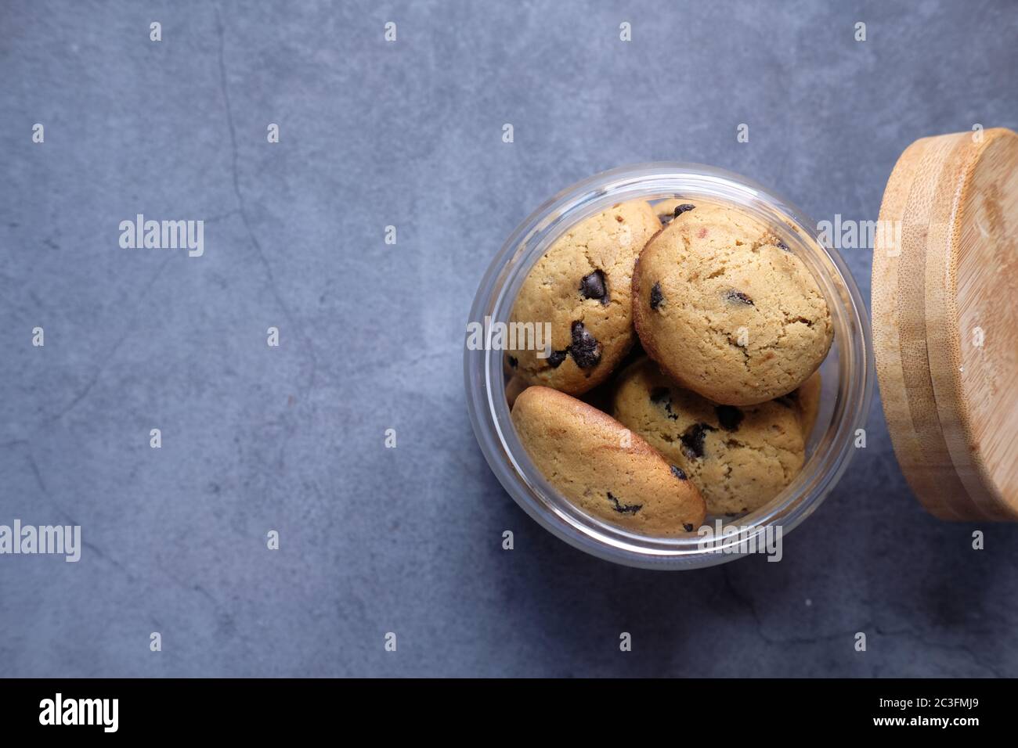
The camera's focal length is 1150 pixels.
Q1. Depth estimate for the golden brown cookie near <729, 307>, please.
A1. 30.0 cm

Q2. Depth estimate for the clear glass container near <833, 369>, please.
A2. 34.1 cm

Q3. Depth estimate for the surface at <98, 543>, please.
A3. 37.9 cm

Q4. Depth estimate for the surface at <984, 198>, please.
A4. 31.3 cm

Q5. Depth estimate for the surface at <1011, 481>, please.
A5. 32.7 cm

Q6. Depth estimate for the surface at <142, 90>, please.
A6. 38.0 cm

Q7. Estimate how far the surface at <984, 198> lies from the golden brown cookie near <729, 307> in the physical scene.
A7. 7.9 cm

